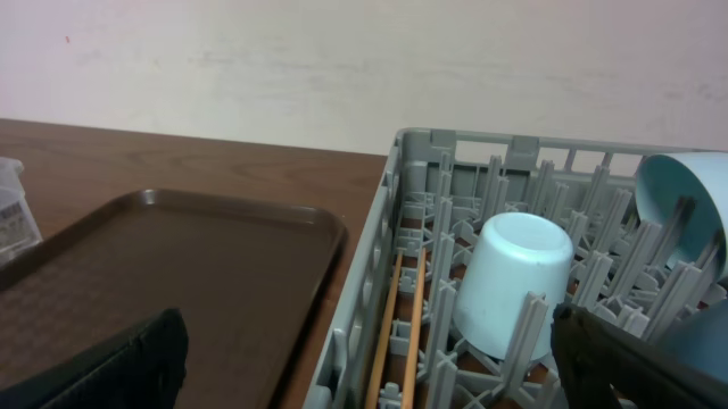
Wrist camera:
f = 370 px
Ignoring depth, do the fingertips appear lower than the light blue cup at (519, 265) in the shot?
Yes.
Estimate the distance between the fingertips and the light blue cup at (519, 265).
About 6.5in straight-line.
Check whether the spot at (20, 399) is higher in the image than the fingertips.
No.
